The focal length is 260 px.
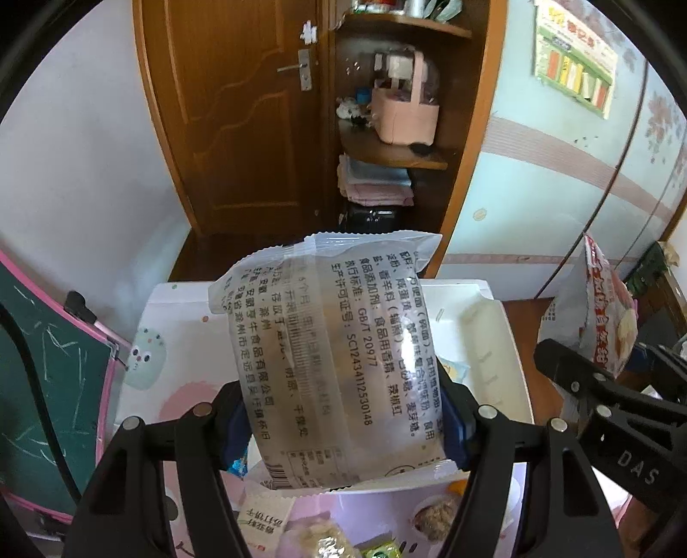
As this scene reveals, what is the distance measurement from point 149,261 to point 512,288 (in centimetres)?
178.8

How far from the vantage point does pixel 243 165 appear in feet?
3.772

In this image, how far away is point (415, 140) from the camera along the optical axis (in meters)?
0.696

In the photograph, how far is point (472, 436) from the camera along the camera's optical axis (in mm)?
65

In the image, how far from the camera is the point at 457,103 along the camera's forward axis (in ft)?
1.681

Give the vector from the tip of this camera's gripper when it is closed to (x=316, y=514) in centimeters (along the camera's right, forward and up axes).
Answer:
(-3.0, 10.2, -23.4)

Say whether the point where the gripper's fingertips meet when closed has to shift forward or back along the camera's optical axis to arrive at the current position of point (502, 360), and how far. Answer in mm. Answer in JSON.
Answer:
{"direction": "forward", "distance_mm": 161}

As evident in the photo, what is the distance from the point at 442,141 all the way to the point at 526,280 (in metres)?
0.835

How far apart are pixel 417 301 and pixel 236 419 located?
71 mm

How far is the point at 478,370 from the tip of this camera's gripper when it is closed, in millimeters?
299

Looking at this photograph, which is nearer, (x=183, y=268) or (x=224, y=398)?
(x=224, y=398)

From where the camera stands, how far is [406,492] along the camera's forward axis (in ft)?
0.814

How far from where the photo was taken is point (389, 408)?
7.7 cm

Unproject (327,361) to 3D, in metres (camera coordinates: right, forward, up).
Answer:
(-0.004, 0.080, -0.022)

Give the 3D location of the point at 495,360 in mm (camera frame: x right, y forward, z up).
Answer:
(210, 308, -95)

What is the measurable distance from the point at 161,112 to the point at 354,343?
4.821 ft

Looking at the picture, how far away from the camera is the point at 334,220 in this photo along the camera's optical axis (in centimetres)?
142.9

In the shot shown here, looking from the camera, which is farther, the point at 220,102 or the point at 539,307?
the point at 539,307

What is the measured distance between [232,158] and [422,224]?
0.960 m

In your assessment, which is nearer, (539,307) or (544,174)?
(544,174)

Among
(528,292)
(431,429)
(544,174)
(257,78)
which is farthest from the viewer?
(528,292)

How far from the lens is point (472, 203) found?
713mm

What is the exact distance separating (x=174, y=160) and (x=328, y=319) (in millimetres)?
1502

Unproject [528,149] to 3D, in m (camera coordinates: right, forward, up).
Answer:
(0.540, 0.538, 0.411)

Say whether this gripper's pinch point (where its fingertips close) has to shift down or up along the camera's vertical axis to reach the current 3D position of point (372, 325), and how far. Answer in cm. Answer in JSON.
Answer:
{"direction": "up", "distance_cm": 2.4}

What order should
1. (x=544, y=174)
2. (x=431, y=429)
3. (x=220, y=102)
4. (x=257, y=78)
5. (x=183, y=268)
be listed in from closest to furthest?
(x=431, y=429)
(x=544, y=174)
(x=257, y=78)
(x=220, y=102)
(x=183, y=268)

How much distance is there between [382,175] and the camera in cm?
98.9
